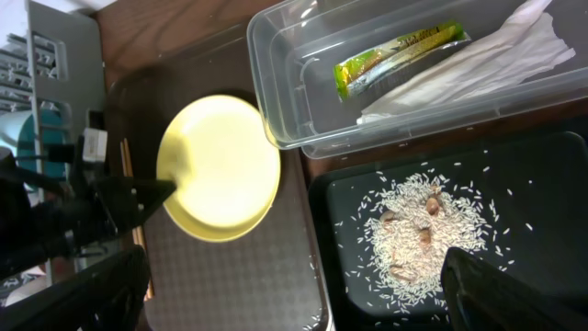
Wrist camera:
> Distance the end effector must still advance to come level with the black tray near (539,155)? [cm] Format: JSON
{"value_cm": 18.6}
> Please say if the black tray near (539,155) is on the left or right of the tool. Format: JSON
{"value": "right"}
